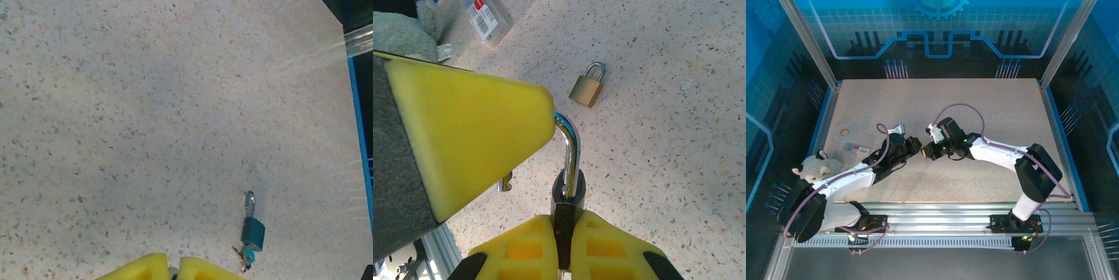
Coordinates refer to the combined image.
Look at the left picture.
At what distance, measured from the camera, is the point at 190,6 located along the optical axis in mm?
368

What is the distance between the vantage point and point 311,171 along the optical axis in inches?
19.90

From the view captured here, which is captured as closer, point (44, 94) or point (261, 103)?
point (44, 94)

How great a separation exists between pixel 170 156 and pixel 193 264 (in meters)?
0.22

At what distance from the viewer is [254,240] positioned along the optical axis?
350 mm

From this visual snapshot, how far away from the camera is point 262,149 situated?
1.369 ft

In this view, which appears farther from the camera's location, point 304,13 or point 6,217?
point 304,13

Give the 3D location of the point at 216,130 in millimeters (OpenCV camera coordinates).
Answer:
(28, -10, 357)

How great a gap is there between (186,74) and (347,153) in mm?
409

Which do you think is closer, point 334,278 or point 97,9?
point 97,9

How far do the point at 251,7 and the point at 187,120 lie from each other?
0.22 m

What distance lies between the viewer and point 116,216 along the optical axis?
24.7 centimetres

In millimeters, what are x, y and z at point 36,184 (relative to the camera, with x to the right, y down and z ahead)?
(-86, 25, 209)

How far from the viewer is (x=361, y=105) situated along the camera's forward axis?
0.79 meters

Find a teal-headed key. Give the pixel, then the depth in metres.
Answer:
(246,255), 0.343 metres

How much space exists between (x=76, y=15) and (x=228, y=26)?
0.21m

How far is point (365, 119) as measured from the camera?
0.77 meters

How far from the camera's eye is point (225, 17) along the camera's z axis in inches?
16.33

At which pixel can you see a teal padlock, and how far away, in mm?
(253, 232), 353 mm
